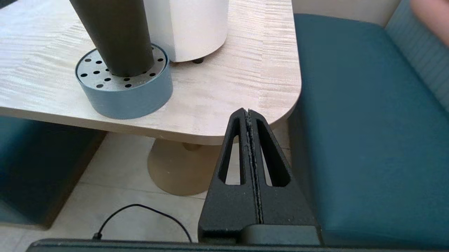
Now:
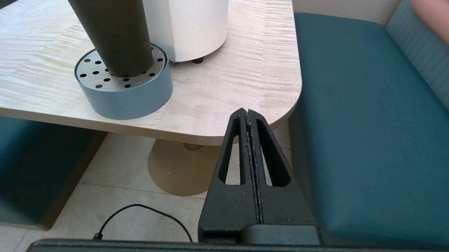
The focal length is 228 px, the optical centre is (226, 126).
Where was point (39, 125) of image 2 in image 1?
[39, 125]
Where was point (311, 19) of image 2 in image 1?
[311, 19]
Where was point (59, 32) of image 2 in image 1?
[59, 31]
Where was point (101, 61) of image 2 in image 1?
[101, 61]
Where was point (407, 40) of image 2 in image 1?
[406, 41]
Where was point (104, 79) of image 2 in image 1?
[104, 79]
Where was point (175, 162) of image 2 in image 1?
[174, 162]
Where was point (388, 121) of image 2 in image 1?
[387, 122]
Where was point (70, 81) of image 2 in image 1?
[71, 80]
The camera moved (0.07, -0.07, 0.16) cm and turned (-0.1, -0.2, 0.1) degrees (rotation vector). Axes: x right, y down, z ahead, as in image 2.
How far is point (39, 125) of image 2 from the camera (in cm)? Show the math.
Match in image 1: (39, 125)
Lens distortion: small
Corrected for the turn = (39, 125) rotated by (0.1, 0.2, -0.1) degrees = (40, 125)
Parallax in x = 40 − 39 = 1 px, too small to triangulate
Depth ≈ 74.5 cm
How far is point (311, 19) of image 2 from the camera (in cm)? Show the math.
Match in image 1: (311, 19)
Lens distortion: small
Corrected for the turn = (311, 19) rotated by (0.1, 0.2, -0.1) degrees = (312, 18)
Parallax in x = 312 − 311 = 1 px, too small to triangulate
Depth ≈ 118.6 cm
